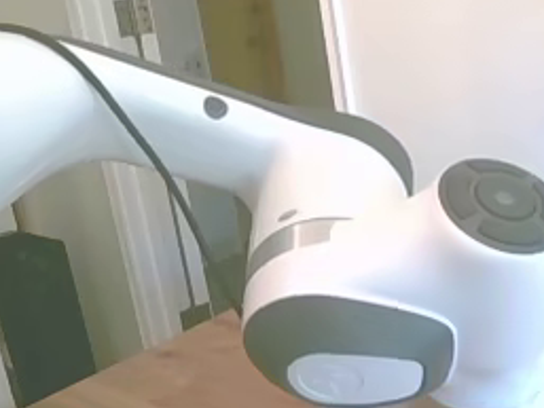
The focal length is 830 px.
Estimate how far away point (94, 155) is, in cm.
45.5
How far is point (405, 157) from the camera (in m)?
0.519
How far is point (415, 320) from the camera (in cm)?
41.1
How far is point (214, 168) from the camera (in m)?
0.489
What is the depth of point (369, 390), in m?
0.430
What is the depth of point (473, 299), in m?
0.410
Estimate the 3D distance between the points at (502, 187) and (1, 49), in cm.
24.7
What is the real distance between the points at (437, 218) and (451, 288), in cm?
3.6
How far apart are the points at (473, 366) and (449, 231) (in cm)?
8.9
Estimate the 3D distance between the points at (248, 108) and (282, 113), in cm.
2.2
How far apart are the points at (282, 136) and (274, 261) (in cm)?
9.0
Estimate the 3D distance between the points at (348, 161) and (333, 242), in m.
0.069
